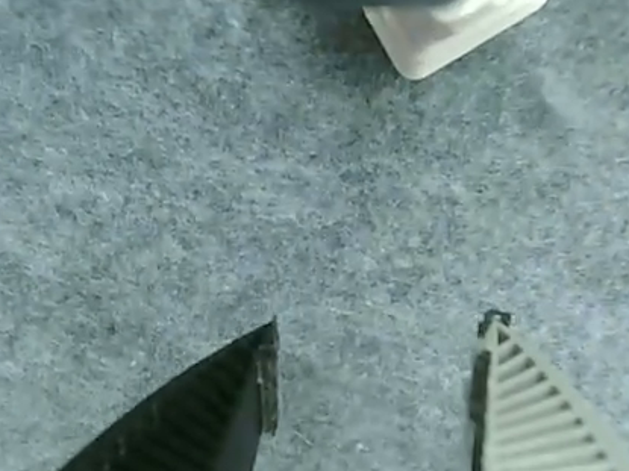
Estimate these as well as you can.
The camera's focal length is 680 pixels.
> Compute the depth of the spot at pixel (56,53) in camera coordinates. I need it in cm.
14 cm
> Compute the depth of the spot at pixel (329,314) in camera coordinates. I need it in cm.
16 cm
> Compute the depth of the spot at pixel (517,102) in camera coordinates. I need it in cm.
14 cm
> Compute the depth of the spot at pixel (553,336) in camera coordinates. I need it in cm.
16 cm
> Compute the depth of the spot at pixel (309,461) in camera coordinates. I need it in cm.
18 cm
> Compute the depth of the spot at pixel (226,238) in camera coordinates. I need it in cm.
16 cm
